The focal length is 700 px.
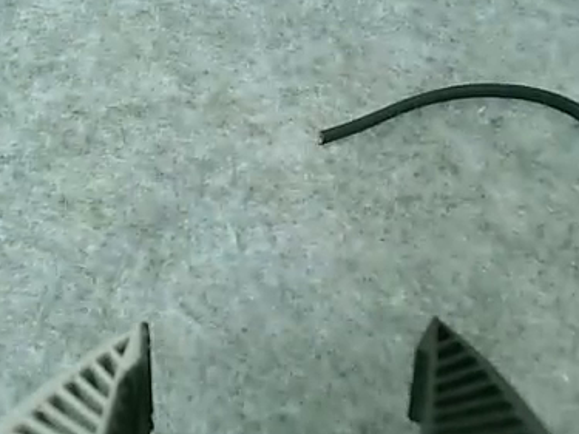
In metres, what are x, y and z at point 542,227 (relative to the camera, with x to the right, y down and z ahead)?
(0.070, 0.003, 0.202)

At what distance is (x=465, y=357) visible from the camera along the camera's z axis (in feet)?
0.375

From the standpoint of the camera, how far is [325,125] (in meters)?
0.203

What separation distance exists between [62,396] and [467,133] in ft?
0.477

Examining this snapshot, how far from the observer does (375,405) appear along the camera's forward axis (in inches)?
7.18

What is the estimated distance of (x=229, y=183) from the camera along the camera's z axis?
19.5 centimetres

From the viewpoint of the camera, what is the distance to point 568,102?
0.693 ft

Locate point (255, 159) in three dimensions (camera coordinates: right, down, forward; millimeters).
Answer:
(-10, -16, 198)

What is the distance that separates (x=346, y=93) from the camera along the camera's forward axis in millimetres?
206

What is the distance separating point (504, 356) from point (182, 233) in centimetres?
9.1

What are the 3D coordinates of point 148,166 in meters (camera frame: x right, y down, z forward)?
(-0.039, -0.014, 0.193)

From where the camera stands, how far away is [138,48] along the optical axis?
20.3cm

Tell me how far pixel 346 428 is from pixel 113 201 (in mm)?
86

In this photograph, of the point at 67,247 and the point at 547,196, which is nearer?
the point at 67,247

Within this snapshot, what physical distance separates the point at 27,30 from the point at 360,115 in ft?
0.331

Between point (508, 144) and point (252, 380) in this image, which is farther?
point (508, 144)

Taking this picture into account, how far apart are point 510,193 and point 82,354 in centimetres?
12.6

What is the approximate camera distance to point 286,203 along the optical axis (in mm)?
195

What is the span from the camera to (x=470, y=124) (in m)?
0.208

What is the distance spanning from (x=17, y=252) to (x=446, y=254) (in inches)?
4.60
